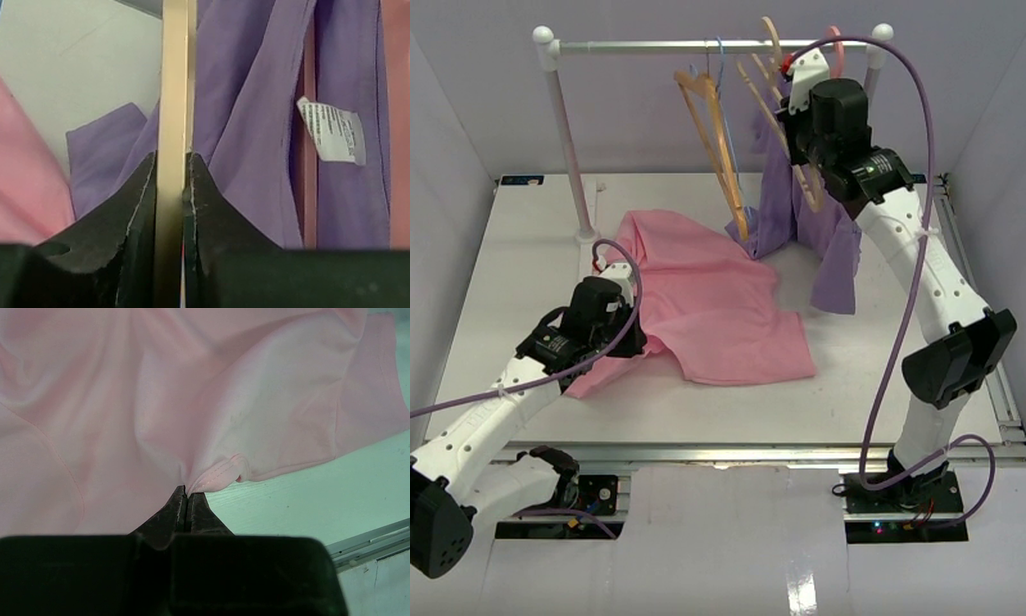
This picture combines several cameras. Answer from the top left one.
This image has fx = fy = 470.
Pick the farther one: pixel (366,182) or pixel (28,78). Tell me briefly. Looks like pixel (28,78).
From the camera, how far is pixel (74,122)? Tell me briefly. Roughly 51.6 centimeters.
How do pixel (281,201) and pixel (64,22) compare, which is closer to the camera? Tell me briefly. Looks like pixel (281,201).
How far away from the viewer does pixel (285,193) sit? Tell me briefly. Somewhere near 23.2 centimeters.
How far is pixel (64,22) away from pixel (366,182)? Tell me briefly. Best guess: 46.0 centimeters.
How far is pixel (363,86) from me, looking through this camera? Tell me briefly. 20.1 centimeters, roughly.
